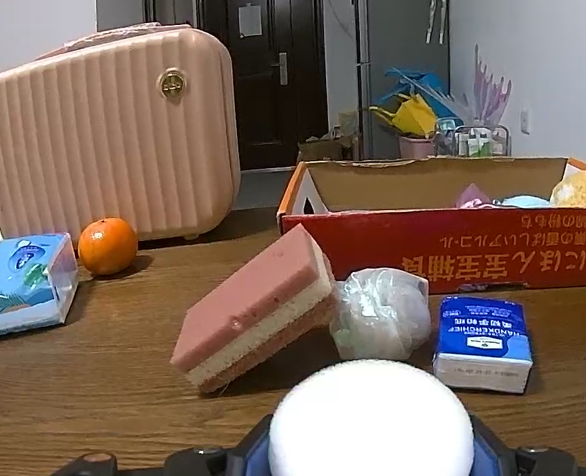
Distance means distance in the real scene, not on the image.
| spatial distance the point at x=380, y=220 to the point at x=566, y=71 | 144.8 cm |
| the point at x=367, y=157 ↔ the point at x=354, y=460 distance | 321.0 cm |
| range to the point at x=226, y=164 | 56.1 cm |
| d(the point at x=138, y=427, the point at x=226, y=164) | 35.0 cm |
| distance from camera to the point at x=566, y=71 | 142.7 cm |
